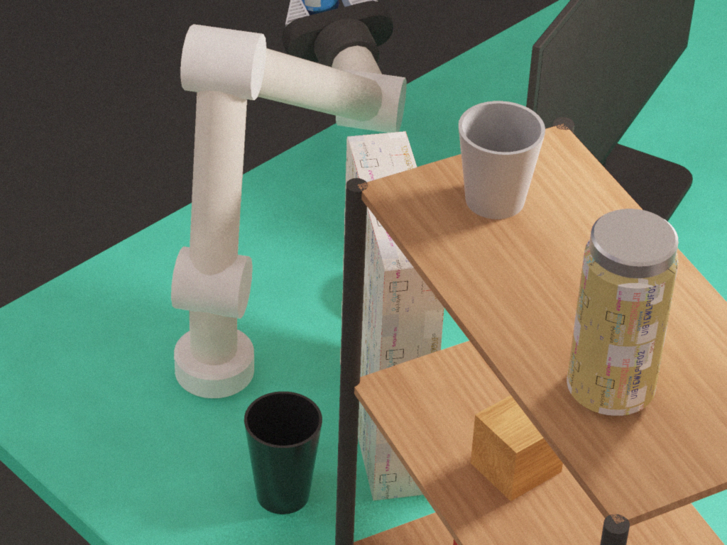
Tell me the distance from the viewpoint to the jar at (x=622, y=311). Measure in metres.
1.40 m
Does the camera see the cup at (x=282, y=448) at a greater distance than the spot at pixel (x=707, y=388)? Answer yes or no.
Yes
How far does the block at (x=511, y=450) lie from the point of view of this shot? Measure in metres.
1.68 m
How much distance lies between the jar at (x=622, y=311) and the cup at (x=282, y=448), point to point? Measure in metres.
0.61 m
